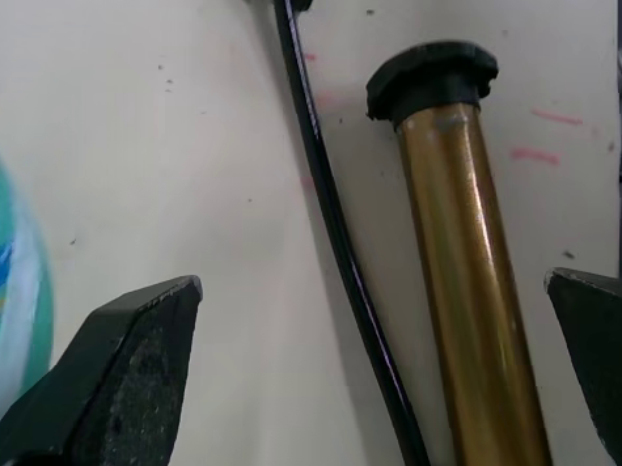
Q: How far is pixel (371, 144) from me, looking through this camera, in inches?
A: 7.3 in
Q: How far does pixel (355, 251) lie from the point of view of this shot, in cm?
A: 17.4 cm
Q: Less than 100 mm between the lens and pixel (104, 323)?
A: Yes
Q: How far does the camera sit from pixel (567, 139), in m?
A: 0.196 m
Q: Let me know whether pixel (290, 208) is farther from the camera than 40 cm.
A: No
